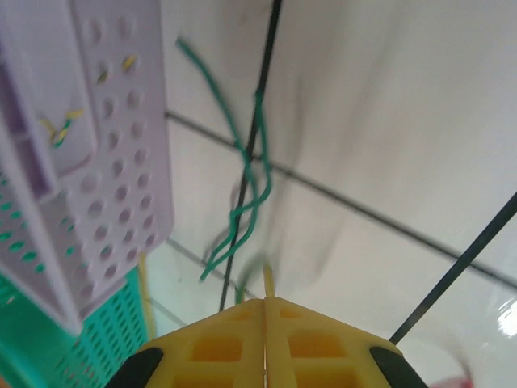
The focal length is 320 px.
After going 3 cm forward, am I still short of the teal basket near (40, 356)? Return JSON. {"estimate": true}
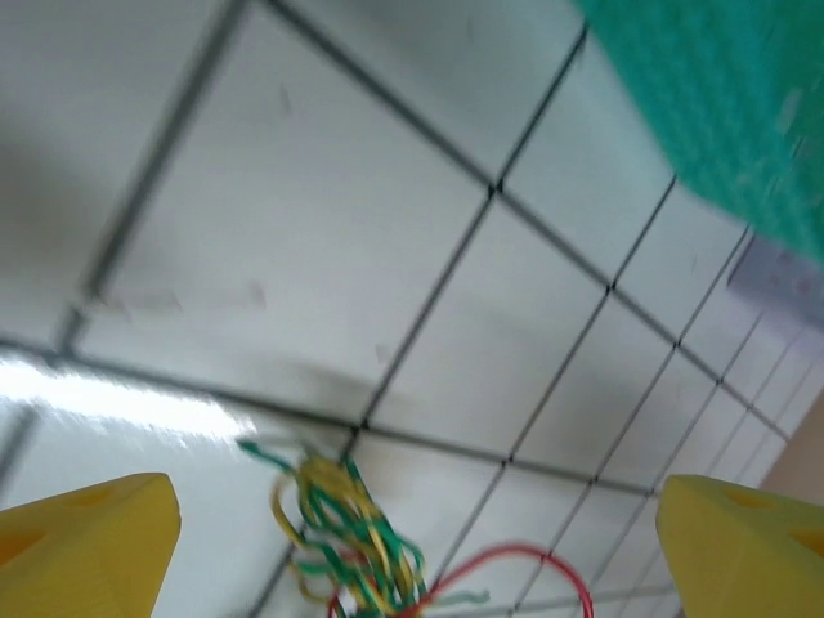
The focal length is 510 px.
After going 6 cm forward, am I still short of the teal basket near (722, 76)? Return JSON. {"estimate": true}
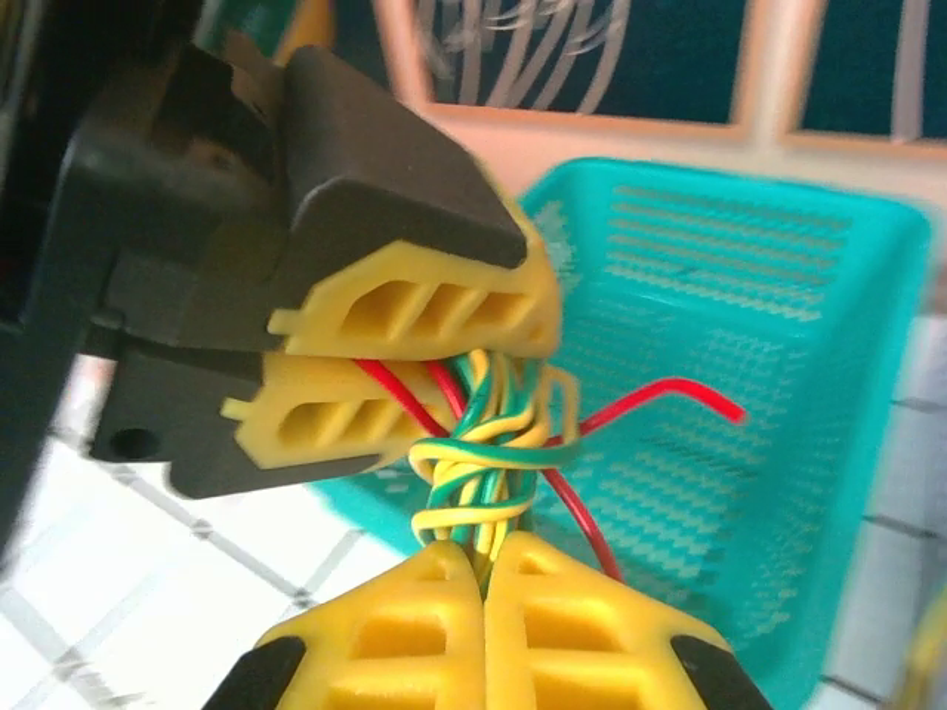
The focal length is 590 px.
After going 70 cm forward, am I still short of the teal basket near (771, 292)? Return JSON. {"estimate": false}
